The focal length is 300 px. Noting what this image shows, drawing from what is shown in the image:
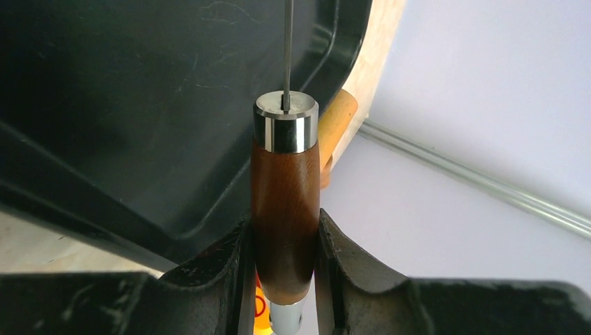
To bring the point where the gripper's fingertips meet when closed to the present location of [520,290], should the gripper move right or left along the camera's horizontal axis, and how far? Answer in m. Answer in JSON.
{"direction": "right", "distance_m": 0.029}

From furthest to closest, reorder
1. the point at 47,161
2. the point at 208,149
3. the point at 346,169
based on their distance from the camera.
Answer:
the point at 346,169
the point at 208,149
the point at 47,161

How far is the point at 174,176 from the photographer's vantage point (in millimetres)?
155

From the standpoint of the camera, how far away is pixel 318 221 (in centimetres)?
11.7

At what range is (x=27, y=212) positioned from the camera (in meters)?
0.071

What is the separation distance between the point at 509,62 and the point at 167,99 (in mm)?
562

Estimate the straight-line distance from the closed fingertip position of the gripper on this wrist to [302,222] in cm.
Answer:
4.0

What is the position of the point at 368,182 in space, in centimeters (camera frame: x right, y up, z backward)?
(15.6, -2.8, -64.9)

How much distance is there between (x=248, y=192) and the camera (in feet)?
0.715

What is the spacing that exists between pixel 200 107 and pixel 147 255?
0.073 m

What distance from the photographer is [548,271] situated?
1.804ft

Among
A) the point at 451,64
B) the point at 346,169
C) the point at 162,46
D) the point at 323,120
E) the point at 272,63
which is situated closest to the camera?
the point at 162,46

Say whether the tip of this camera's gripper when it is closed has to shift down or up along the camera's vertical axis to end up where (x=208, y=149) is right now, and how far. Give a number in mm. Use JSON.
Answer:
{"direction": "up", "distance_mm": 32}

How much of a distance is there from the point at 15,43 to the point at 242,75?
10.4 centimetres

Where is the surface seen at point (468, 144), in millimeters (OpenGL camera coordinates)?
(365, 52, -631)

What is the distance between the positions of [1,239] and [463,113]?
0.664 metres

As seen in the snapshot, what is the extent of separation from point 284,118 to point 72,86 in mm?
66

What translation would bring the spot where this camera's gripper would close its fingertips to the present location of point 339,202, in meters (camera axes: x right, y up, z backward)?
(0.093, -0.046, -0.463)

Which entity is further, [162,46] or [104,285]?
[162,46]

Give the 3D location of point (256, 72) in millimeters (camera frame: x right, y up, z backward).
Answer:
(-24, 58, -181)

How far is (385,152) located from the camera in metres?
0.705

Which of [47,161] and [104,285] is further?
[47,161]

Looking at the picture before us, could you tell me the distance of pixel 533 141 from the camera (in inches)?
21.88

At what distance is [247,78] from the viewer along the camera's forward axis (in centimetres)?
17.5

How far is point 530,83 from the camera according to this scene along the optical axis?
1.619 ft

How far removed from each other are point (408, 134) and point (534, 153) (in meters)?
0.236
